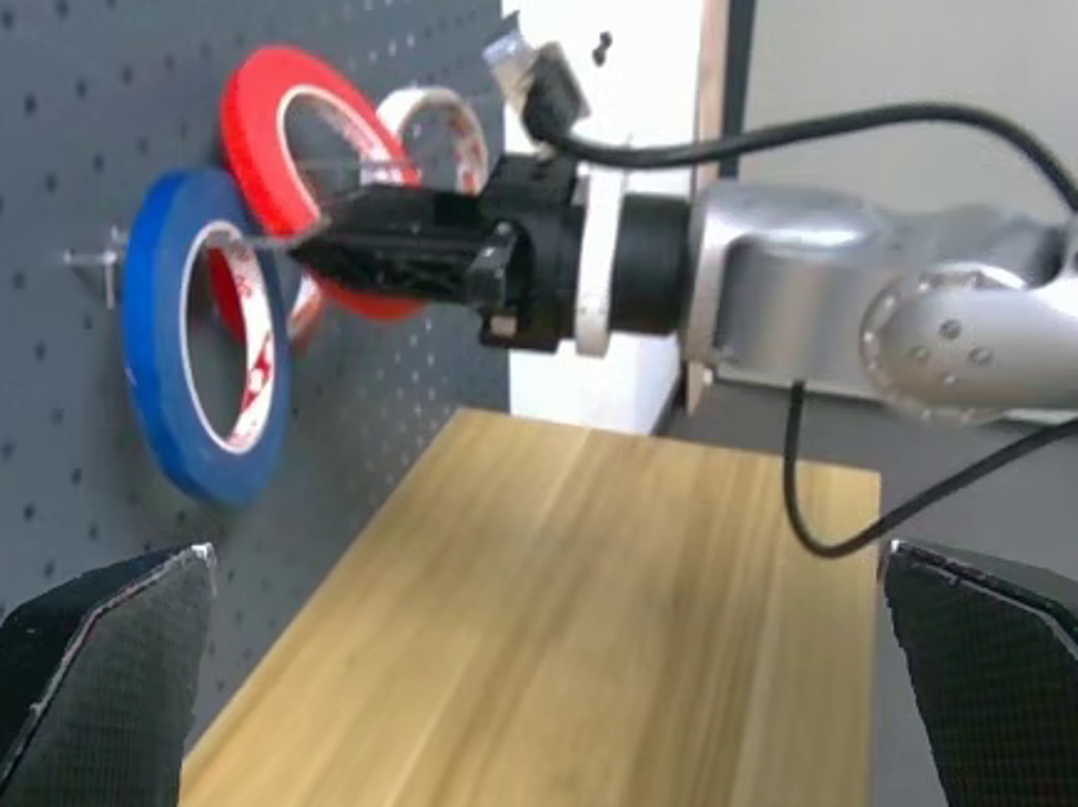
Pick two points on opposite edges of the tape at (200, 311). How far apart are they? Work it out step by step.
True size ≈ 12.3 cm
Endpoints: (181, 172), (226, 502)
Size in pixels = √((226 − 181)² + (502 − 172)²) = 333 px
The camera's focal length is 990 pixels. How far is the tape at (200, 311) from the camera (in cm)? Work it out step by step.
Distance = focal length × true size ÷ size in pixels = 990 × 12.3 ÷ 333 = 36.6 cm
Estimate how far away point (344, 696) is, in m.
0.465
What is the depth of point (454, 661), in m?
0.485
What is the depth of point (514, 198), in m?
0.341
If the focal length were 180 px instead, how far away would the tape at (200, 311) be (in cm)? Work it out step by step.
Distance = focal length × true size ÷ size in pixels = 180 × 12.3 ÷ 333 = 6.6 cm
